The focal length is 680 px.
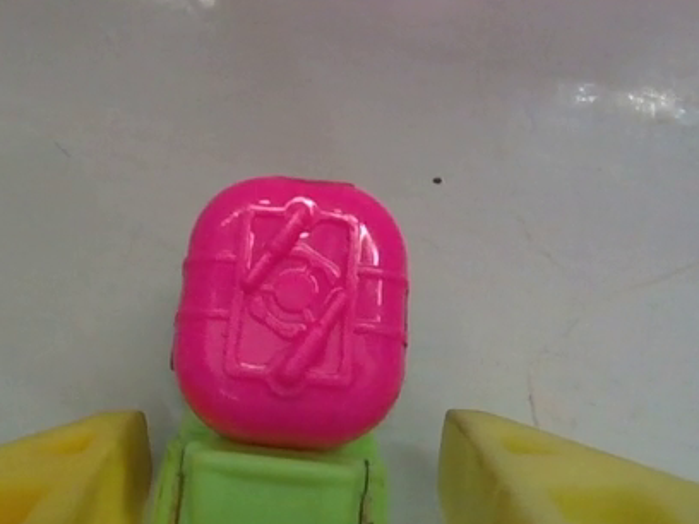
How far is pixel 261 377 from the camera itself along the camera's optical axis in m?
0.072

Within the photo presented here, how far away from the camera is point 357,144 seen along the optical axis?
109 millimetres

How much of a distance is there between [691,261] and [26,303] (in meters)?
0.104

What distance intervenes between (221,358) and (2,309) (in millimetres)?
47

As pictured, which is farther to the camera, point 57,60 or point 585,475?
point 57,60

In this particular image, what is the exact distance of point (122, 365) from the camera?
9.9cm

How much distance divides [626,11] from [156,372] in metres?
0.099

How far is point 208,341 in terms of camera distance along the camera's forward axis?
72mm

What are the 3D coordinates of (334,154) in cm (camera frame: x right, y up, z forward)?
(-0.2, 1.7, 10.8)

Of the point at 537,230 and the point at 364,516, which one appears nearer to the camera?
the point at 364,516

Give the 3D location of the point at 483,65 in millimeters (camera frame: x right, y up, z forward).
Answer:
(23, 33, 113)

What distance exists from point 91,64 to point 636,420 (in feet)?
0.335

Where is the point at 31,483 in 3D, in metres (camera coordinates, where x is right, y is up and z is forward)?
(-0.034, -0.024, 0.071)

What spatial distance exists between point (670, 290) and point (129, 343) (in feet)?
0.275

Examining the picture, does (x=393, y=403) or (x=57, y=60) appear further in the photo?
(x=57, y=60)

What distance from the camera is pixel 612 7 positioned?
0.387ft

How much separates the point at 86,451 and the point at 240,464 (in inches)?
0.74

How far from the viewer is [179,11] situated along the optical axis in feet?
0.360

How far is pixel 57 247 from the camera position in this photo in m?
0.101

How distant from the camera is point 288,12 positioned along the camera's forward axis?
4.40 inches

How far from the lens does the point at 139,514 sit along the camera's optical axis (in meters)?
0.089
